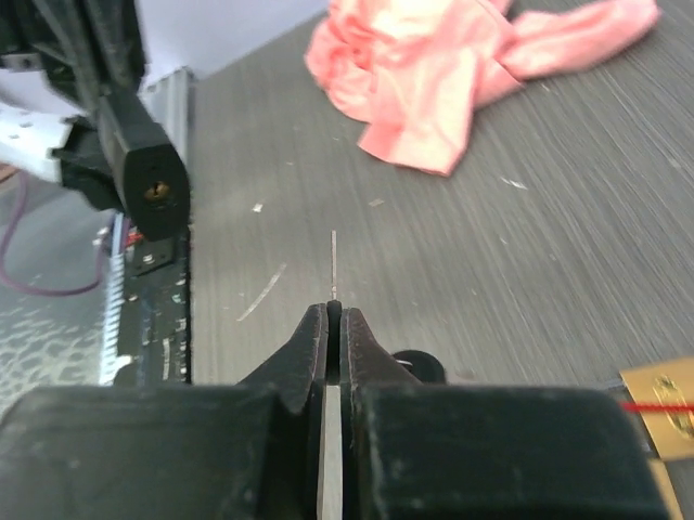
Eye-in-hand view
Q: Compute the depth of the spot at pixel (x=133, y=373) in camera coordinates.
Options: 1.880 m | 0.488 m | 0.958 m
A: 0.488 m
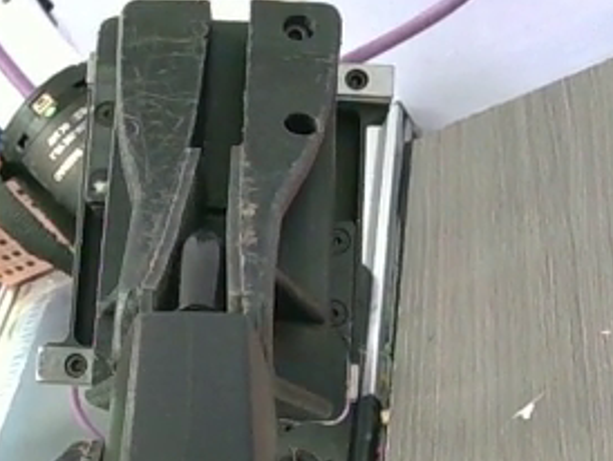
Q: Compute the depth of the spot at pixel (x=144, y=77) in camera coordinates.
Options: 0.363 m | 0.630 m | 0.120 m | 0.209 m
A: 0.209 m
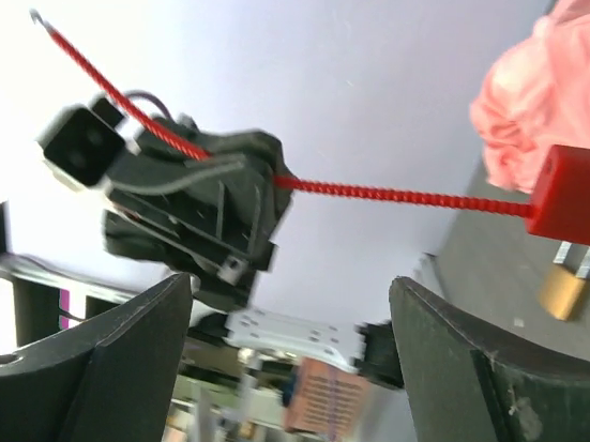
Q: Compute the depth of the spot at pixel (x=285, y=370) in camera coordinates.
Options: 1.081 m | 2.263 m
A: 1.081 m
